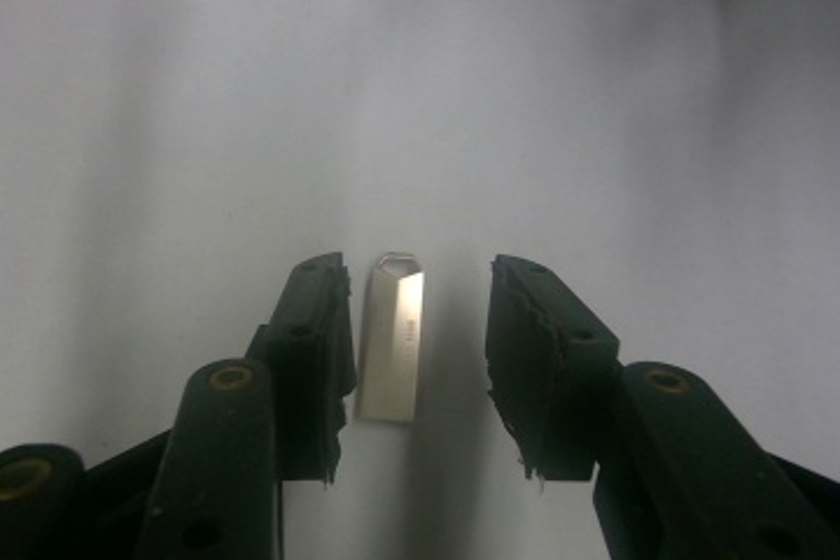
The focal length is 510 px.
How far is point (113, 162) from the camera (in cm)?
13.0
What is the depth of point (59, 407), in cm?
11.7
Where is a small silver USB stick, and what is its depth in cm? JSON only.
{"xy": [390, 339], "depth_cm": 11.8}
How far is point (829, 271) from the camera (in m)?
0.12
